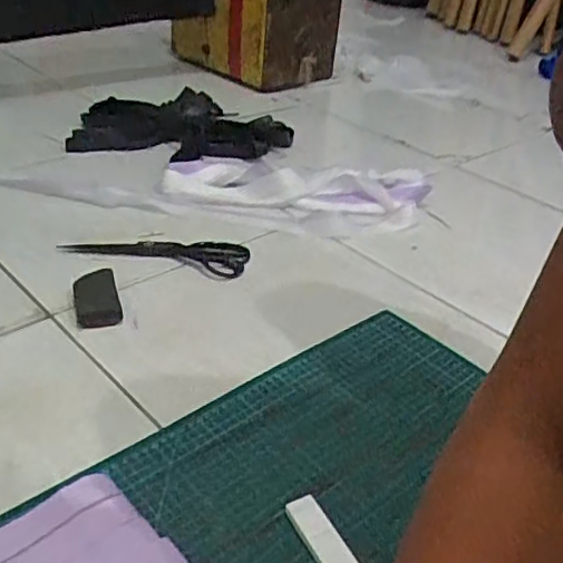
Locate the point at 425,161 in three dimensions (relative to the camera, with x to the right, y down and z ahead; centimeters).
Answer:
(26.0, -21.8, 117.8)

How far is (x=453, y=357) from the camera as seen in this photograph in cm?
72.9

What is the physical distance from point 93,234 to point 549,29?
65.68 inches

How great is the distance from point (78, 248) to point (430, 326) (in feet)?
1.515

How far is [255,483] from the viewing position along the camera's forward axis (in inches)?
22.34

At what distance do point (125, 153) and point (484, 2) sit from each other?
1.699 meters

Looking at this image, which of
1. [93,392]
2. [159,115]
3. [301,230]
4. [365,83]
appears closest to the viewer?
[93,392]

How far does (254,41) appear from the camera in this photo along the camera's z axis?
1.489 metres

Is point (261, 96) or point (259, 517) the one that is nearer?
point (259, 517)

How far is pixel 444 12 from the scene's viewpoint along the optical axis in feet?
7.923

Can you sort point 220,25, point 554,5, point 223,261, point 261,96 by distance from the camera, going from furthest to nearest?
1. point 554,5
2. point 220,25
3. point 261,96
4. point 223,261

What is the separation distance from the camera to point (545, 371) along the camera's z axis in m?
0.282

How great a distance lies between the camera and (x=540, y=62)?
1.886 meters

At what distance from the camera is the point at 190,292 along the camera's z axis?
0.800 metres

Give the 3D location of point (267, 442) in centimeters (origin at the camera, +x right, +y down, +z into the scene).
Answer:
(-1.3, 15.0, 60.9)

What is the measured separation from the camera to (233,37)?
62.90 inches

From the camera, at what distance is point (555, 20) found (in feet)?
6.557

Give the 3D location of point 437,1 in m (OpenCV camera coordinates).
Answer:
(0.604, -1.083, 2.526)

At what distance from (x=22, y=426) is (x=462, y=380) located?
439 millimetres

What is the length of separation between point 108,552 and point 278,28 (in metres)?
1.222

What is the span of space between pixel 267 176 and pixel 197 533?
0.634 m

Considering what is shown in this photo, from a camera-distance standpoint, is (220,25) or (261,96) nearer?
(261,96)
